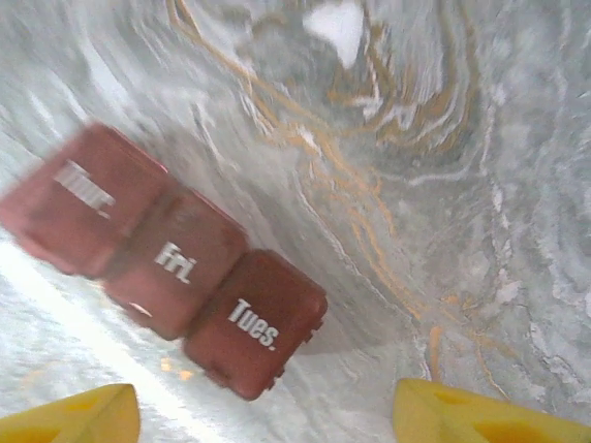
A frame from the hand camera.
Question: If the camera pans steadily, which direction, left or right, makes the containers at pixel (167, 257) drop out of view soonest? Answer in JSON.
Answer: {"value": "right"}

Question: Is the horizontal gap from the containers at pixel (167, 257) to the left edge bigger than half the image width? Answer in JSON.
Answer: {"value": "no"}

